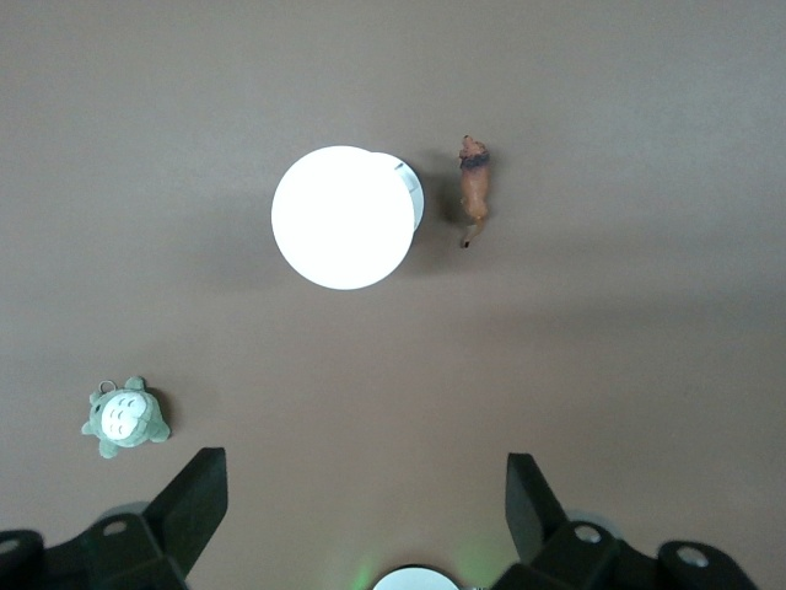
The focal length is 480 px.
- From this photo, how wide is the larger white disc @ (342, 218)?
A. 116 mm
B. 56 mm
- A
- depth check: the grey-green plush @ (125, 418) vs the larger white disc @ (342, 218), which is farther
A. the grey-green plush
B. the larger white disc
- A
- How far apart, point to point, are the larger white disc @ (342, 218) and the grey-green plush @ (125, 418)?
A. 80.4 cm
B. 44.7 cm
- B
